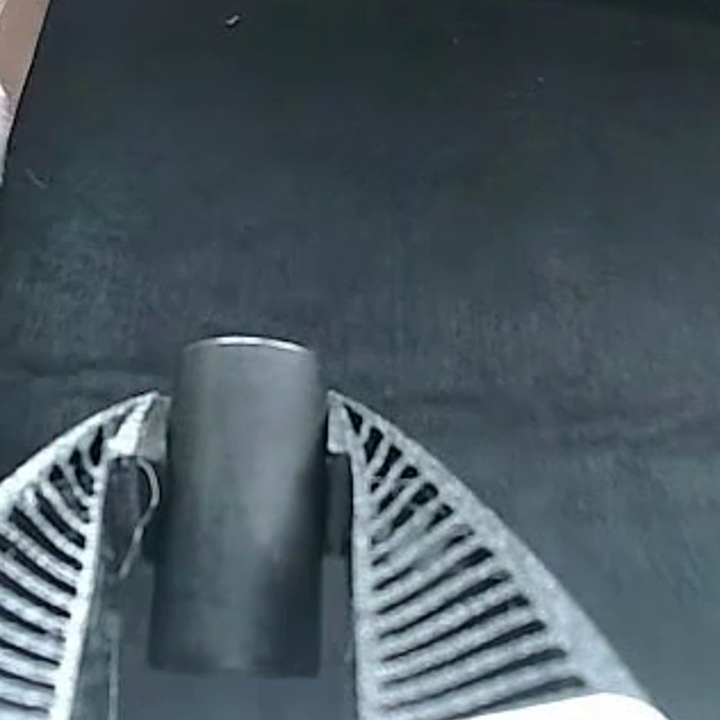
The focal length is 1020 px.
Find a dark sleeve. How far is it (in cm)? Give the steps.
Location: (238, 493)
Edge pixels: (230, 673), (248, 338)
Size in the image = sqrt((248 - 230)**2 + (673 - 338)**2) = 335 px
Physical size ~ 3.9 cm
Depth = focal length * physical size / size in the image = 1020 * 3.9 / 335 = 11.9 cm
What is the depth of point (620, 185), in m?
0.314
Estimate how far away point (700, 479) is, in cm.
25.5
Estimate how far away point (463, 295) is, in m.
0.283
